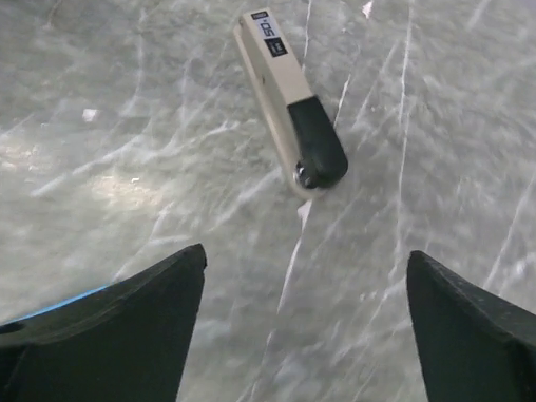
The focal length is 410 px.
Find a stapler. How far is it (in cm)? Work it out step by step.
Position in the image: (312, 157)
Edges: (257, 11), (324, 190)
Apparent size = sqrt((324 - 257)^2 + (190 - 11)^2) = 191 px
Real size ≈ 14.4 cm
Depth = focal length * real size / apparent size = 410 * 14.4 / 191 = 30.9 cm
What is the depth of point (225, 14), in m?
0.335
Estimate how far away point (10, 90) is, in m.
0.283
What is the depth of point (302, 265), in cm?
34.4
